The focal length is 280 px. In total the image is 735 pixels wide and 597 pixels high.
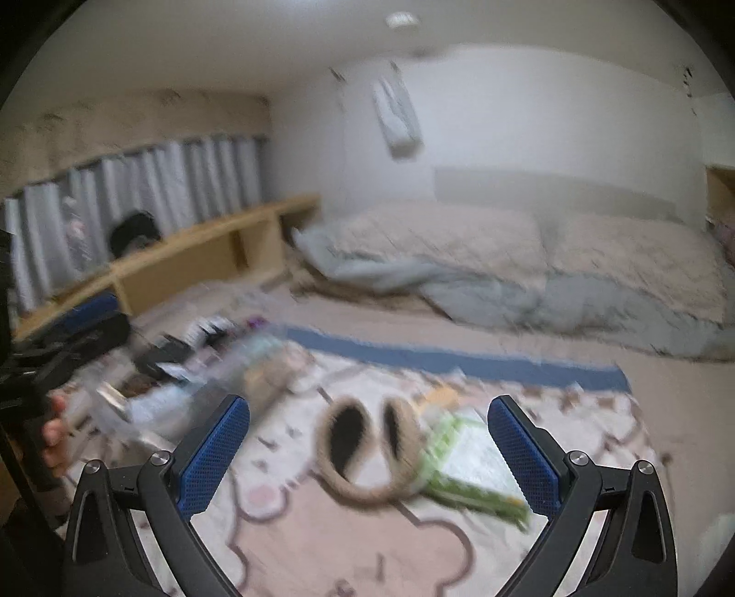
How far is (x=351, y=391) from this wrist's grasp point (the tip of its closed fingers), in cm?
42.7

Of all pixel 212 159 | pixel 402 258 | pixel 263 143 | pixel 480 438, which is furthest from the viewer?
pixel 263 143

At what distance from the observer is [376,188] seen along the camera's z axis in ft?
3.885

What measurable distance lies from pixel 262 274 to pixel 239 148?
66.8 cm

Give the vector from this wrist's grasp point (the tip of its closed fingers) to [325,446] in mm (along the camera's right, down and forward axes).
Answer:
(-60, 136, 217)

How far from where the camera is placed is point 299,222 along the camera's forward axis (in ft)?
4.709

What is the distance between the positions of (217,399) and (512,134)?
1.241 m

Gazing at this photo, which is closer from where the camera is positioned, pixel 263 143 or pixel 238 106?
pixel 238 106

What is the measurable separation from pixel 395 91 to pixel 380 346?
3.246 feet

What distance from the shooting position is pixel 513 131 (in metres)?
0.833

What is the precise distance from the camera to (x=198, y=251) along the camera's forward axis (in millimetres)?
996

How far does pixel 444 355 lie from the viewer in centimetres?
60.6

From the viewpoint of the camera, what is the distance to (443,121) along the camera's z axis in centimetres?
92.8

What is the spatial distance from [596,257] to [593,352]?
10.91 inches

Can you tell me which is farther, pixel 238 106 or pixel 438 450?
pixel 238 106

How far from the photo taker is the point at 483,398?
18.19 inches

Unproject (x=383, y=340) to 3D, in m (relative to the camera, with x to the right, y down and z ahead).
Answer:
(0.033, 0.062, 0.708)

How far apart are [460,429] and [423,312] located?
0.486 m

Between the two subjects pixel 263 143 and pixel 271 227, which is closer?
pixel 271 227

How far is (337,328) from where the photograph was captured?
784 millimetres

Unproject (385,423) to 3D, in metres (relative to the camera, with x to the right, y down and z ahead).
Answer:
(0.024, 0.167, 0.418)

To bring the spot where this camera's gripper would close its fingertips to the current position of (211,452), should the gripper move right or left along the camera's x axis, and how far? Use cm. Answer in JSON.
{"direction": "left", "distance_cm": 5.3}

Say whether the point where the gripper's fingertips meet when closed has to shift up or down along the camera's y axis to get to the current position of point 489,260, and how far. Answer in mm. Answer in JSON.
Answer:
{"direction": "up", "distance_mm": 188}

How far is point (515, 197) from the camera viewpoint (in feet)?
3.149

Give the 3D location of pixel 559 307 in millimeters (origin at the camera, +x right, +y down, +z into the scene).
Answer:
(490, -21, 615)

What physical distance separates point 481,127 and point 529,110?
223 mm

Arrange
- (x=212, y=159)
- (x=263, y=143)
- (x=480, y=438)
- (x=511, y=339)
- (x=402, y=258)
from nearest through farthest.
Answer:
(x=480, y=438) < (x=511, y=339) < (x=402, y=258) < (x=212, y=159) < (x=263, y=143)
